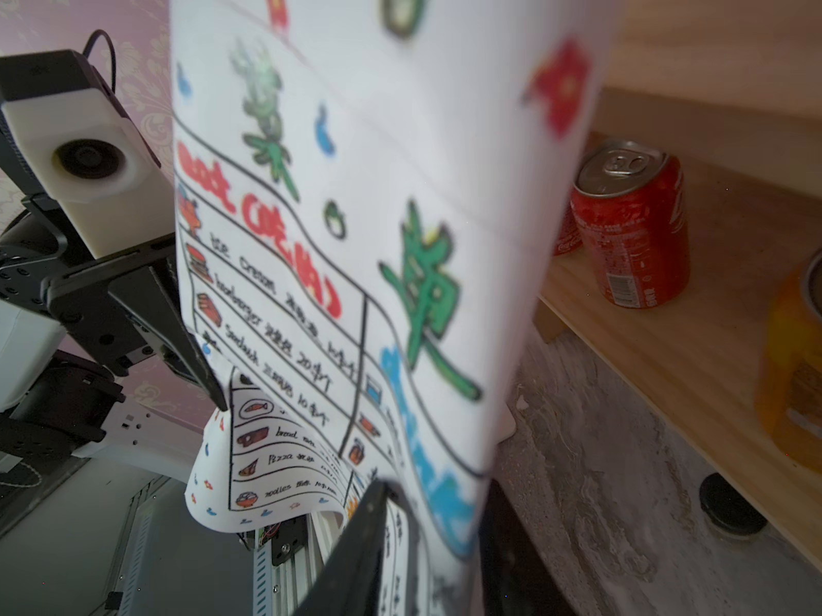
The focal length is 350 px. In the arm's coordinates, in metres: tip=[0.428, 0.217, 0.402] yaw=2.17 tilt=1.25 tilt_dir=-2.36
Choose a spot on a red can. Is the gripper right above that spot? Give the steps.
Red can: pixel (628, 224)
Going straight down, the gripper lands at: (430, 499)
Error right in the image ~ 0.096 m
Error up in the image ~ 0.149 m
Image right, in the arm's axes = (cos(yaw), sin(yaw)) = (cos(2.17), sin(2.17)) = (-0.564, 0.826)
Image up, in the arm's axes = (-sin(yaw), cos(yaw)) = (-0.826, -0.564)
Move = error right * image right + error up * image up = 0.096 * (-0.564, 0.826) + 0.149 * (-0.826, -0.564) = (-0.177, -0.005) m
Goal = tip + move = (0.428, 0.217) + (-0.177, -0.005) = (0.251, 0.212) m
Distance to move = sqrt((-0.177)**2 + (-0.005)**2) = 0.177 m
Lined up (within 0.02 m)? 0.177 >= 0.02, so no
